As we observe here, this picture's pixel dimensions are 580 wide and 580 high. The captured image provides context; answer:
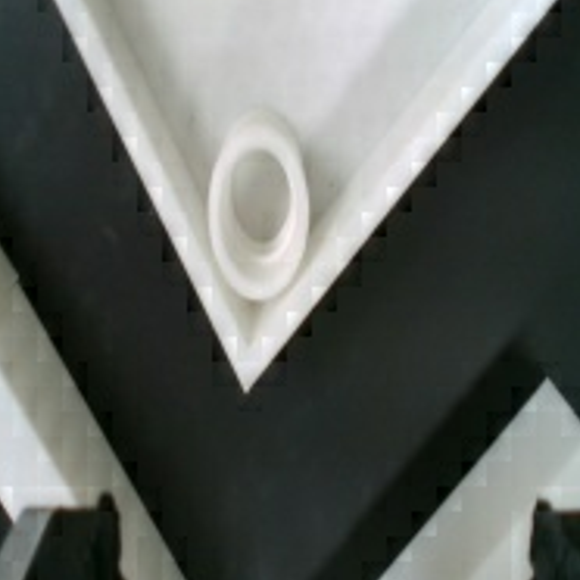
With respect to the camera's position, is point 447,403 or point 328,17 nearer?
point 328,17

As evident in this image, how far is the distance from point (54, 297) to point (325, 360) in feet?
0.345

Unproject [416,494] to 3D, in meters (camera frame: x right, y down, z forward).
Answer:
(0.053, 0.048, 0.206)

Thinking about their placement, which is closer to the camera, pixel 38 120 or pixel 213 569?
pixel 38 120

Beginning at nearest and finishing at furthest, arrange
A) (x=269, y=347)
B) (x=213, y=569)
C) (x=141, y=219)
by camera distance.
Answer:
(x=269, y=347)
(x=141, y=219)
(x=213, y=569)

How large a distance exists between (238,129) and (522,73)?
4.12 inches

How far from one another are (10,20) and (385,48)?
0.431 ft

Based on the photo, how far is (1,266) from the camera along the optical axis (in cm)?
18.3

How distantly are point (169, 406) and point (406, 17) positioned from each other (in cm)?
12.2

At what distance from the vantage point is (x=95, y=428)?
0.629 feet

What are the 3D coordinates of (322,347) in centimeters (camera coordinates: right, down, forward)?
(1.3, 1.3, 19.4)

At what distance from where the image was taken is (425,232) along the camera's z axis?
7.39 inches

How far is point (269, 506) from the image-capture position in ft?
0.672

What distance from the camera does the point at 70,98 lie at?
17.7 centimetres

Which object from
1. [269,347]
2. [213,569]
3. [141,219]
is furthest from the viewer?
[213,569]

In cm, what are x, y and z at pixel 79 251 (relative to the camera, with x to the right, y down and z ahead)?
(-7.9, -0.8, 18.6)

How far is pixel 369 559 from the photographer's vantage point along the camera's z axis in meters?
0.210

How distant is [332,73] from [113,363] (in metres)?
0.105

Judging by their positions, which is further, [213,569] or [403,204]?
[213,569]

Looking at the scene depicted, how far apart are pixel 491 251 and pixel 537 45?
45 mm

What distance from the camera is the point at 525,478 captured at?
0.601 feet

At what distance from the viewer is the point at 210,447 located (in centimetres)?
20.0

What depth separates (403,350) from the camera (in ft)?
0.640
